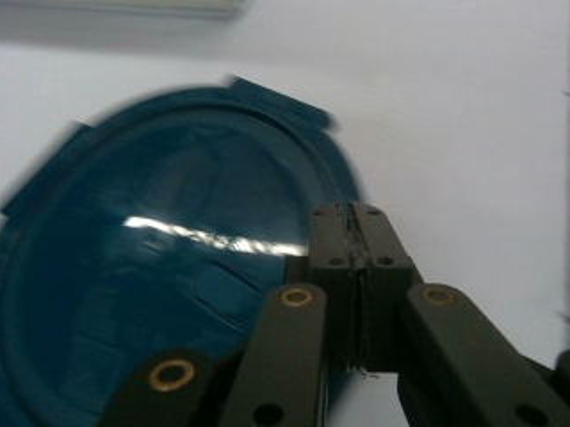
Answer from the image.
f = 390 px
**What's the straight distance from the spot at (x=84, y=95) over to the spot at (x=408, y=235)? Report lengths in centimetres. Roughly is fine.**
25 centimetres

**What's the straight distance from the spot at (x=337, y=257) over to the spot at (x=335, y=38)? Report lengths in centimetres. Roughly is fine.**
22 centimetres

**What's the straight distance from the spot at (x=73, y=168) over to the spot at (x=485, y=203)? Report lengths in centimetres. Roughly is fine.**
20 centimetres

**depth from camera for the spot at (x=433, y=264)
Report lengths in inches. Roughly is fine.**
7 inches

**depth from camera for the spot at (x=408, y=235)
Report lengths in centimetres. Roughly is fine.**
19 centimetres

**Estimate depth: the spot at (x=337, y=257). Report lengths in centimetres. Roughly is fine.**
8 centimetres

